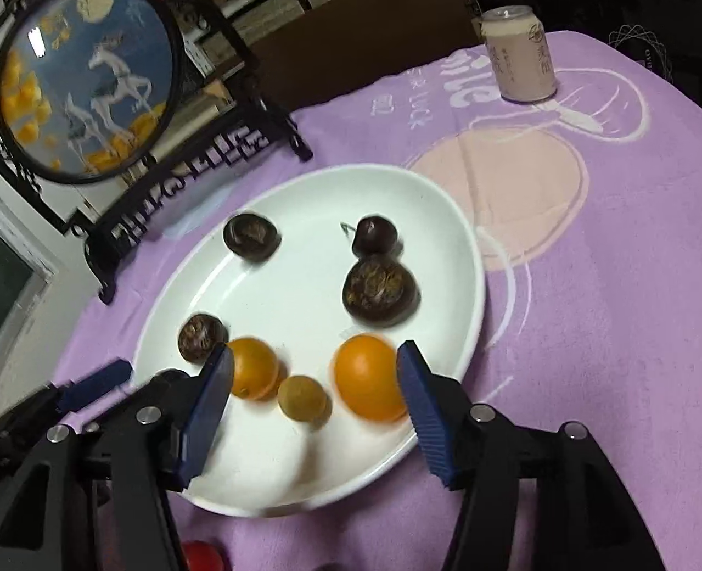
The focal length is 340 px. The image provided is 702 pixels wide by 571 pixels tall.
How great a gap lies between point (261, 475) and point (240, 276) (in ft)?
0.574

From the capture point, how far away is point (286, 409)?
0.524 feet

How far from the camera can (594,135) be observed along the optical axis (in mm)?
196

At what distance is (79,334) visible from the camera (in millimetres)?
415

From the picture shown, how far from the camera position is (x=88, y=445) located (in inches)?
2.42

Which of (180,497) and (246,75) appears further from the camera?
(246,75)

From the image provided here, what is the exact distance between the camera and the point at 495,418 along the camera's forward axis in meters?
0.078

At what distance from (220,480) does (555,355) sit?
0.182 m

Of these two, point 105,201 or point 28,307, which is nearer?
point 28,307

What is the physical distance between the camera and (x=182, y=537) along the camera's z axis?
15.2cm

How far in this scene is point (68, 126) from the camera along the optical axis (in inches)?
11.81

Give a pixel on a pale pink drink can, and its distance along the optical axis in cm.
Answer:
(519, 60), 23.0 cm

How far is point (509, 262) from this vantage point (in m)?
0.180

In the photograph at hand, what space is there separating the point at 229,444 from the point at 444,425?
0.501 feet

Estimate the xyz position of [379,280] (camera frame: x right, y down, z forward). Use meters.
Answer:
(0.015, -0.002, 0.179)

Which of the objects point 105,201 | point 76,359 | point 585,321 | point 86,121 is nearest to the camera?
point 585,321

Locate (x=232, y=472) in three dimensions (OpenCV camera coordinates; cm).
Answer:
(-6.3, 10.7, 16.0)

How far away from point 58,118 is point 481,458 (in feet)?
1.781
